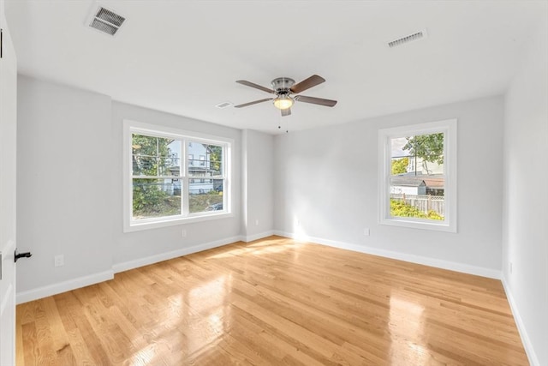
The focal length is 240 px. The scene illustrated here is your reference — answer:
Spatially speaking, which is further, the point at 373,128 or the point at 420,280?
the point at 373,128

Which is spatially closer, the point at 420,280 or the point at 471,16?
the point at 471,16

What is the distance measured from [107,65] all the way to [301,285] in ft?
10.9

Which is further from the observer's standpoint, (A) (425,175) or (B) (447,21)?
(A) (425,175)

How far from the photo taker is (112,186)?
3.50m

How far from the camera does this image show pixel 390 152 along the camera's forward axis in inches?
172

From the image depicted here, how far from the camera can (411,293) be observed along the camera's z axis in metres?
2.94

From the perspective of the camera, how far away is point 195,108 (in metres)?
3.84

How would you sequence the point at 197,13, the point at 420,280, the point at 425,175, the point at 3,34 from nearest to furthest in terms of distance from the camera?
the point at 3,34 < the point at 197,13 < the point at 420,280 < the point at 425,175

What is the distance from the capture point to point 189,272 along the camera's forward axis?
3605 mm

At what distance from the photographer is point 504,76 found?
269 cm

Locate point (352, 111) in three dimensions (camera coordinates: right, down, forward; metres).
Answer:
(1.31, -1.19, 4.03)

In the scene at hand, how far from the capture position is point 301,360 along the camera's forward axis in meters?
1.85

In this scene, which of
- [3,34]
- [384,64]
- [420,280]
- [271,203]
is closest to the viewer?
[3,34]

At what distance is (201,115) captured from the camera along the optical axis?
13.9 ft

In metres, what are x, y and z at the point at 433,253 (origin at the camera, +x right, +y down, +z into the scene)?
(2.52, 1.11, 3.81)

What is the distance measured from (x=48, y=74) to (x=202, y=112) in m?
1.91

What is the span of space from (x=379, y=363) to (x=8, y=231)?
99.9 inches

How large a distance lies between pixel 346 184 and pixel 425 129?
1.60 m

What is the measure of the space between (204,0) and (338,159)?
12.5ft

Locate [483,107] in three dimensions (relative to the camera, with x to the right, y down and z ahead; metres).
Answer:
(2.94, -1.06, 3.39)

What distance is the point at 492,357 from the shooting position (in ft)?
6.19

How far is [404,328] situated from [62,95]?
4557mm
